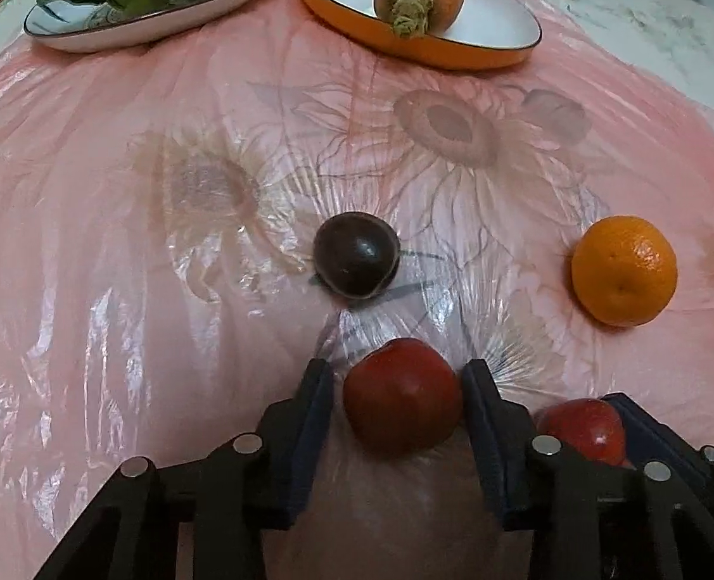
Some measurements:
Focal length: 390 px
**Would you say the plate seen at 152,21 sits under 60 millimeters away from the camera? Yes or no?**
no

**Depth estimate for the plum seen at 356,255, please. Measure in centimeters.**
10.7 centimeters.

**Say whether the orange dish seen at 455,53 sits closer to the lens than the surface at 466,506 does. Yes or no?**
no

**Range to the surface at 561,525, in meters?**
The surface at 561,525 sits about 0.052 meters away.

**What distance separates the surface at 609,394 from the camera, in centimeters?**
Estimated at 11.3 centimeters.

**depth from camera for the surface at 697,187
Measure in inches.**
Somewhere near 7.3 inches.

